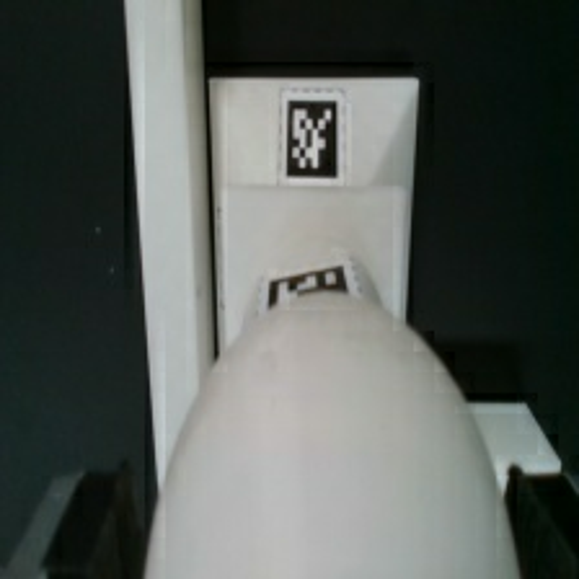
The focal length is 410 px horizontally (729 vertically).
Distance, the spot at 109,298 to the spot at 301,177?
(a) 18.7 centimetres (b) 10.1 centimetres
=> b
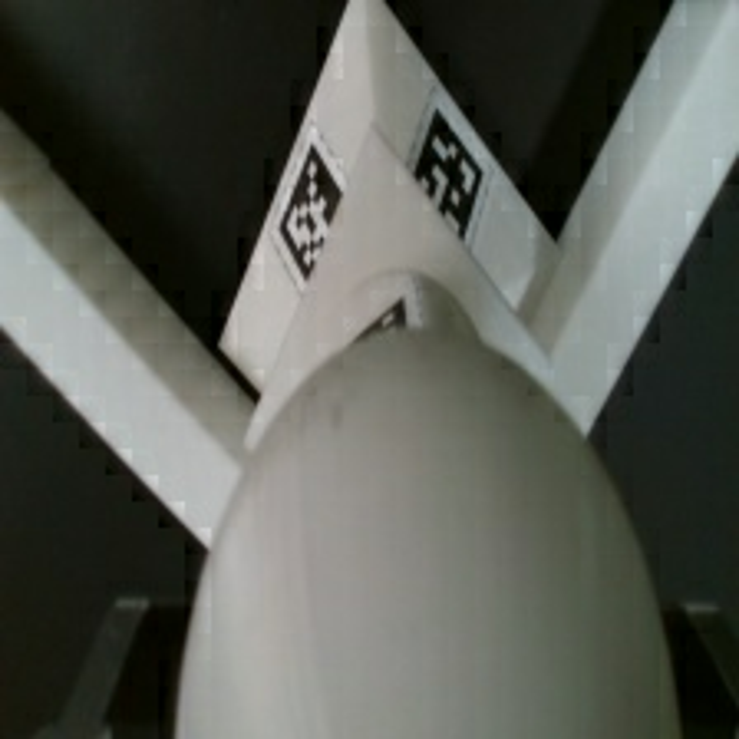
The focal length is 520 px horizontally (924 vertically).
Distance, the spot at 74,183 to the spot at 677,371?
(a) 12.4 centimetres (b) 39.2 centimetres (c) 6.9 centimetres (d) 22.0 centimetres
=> d
